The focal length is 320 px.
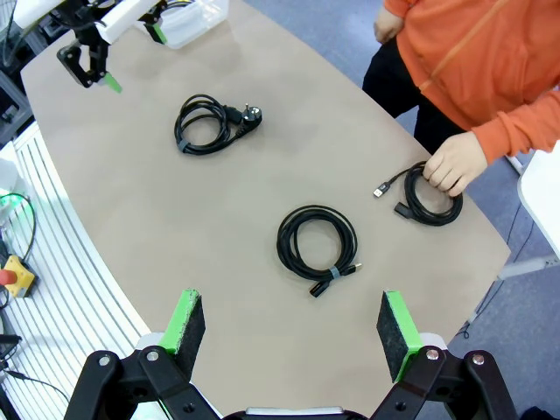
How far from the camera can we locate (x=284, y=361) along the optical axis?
1.518 feet

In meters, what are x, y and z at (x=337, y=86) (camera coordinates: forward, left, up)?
(0.611, -0.119, 0.273)

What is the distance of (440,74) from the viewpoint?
0.580 m

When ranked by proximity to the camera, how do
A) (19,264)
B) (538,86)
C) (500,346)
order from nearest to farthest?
(538,86) < (19,264) < (500,346)

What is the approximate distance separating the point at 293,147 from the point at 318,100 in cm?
12.3

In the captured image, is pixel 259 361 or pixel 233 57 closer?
pixel 259 361

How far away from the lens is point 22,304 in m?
0.593

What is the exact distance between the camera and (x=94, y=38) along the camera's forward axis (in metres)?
0.254

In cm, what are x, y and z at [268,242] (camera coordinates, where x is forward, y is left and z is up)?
(51.6, 2.0, -4.1)

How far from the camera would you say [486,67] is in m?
0.479

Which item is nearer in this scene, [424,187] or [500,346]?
[424,187]

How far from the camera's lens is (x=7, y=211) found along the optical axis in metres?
0.652

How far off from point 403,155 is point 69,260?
77.6 cm

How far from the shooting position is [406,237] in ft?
1.727

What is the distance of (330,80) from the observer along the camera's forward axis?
24.22 inches

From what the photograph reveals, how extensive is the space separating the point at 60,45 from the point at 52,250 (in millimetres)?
573

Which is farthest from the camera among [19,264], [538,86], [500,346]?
[500,346]

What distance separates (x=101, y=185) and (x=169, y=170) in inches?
5.51

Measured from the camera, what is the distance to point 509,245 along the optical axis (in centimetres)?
146.3

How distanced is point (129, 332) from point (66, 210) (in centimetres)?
34.4

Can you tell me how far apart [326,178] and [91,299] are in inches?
22.55

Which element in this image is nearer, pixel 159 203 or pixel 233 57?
pixel 159 203

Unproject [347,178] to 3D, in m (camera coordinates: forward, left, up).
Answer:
(0.552, -0.121, 0.069)
